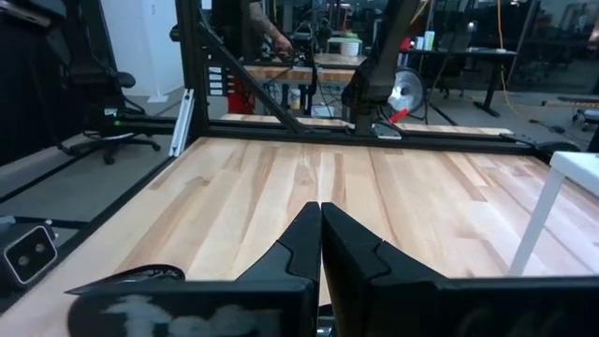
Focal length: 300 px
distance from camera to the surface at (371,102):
0.630m.
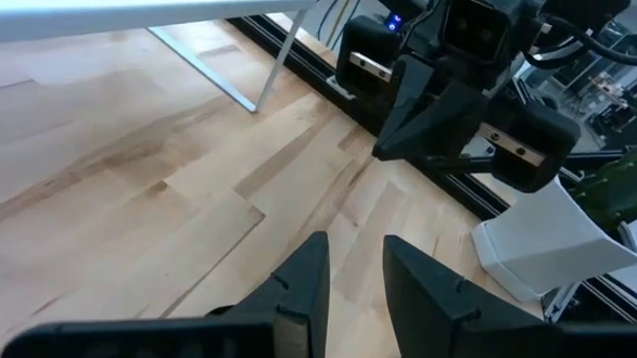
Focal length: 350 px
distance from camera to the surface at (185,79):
0.420m.
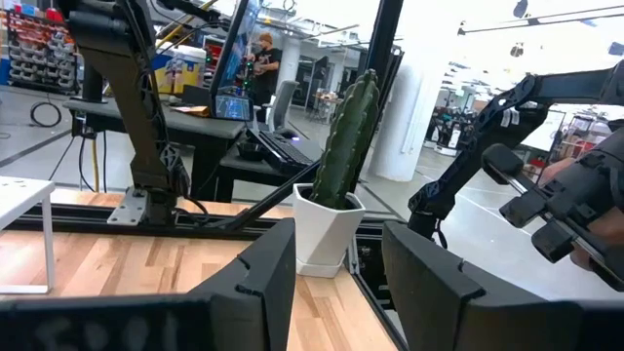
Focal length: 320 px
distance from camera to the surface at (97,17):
0.341m.
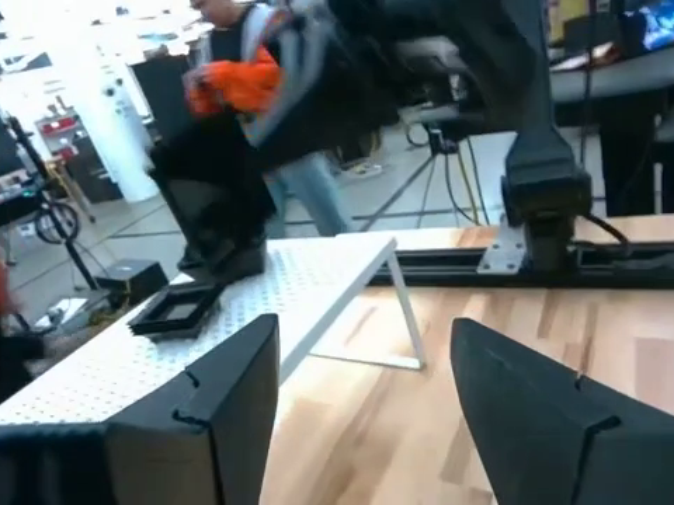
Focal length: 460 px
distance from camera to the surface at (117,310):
3.064m.
